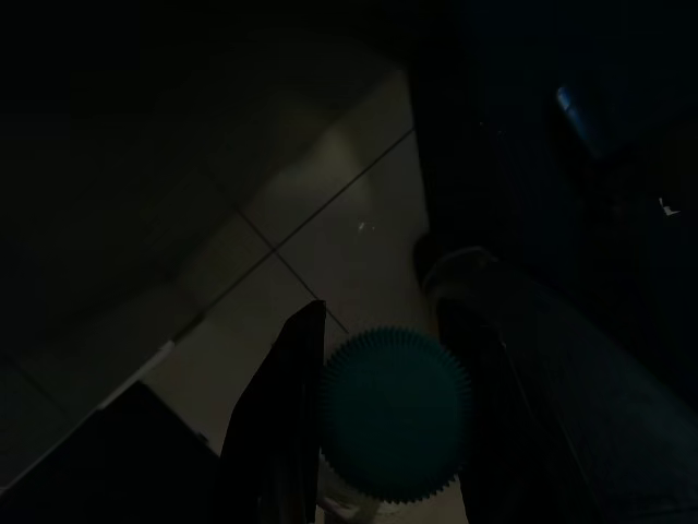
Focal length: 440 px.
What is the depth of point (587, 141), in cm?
56.2
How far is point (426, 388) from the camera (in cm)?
7.5
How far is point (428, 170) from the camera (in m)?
0.60
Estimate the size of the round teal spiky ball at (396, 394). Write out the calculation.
Actual span ≈ 3.3 cm
Edge pixels: (385, 500), (404, 329)
Span in the image = √((404 − 385)² + (500 − 329)²) = 172 px
